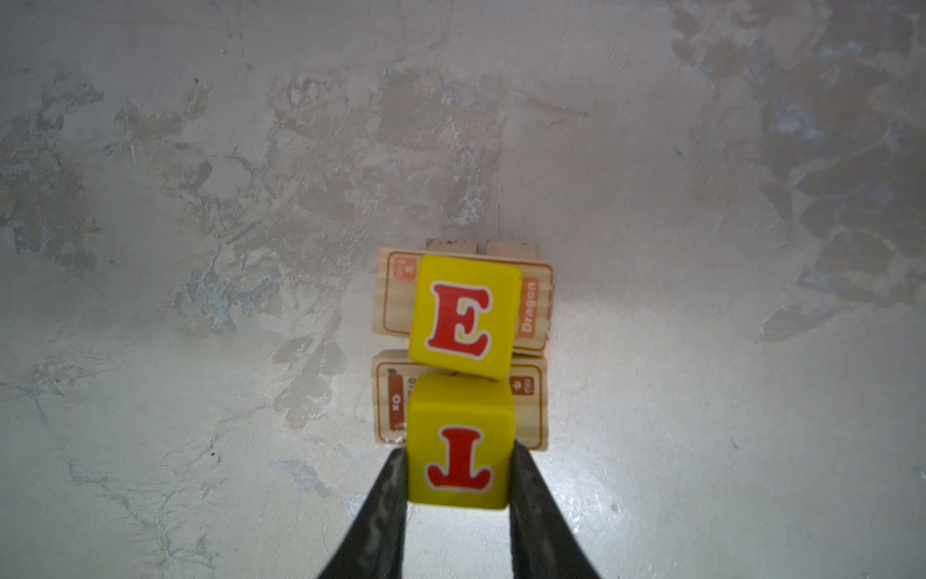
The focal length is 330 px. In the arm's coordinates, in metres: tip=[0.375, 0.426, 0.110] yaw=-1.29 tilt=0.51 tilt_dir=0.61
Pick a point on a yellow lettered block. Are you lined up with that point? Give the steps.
Yellow lettered block: at (461, 408)
Spot straight below the gripper: (454, 471)
Gap right in the picture ≈ 0.003 m
Gap up in the picture ≈ 0.019 m
Picture right, in the arm's axes = (cos(yaw), sin(yaw)) = (cos(-1.29), sin(-1.29)) = (0.277, -0.961)
Picture up, in the arm's axes = (-sin(yaw), cos(yaw)) = (0.961, 0.277)
Move = gap right · picture right + gap up · picture up = 0.003 · (0.277, -0.961) + 0.019 · (0.961, 0.277) = (0.019, 0.002) m
Target = tip + move = (0.375, 0.426) + (0.019, 0.002) = (0.394, 0.428) m
Distance to move = √(0.019² + 0.002²) = 0.019 m
Lined up (within 0.02 m)? 0.019 < 0.02, so yes
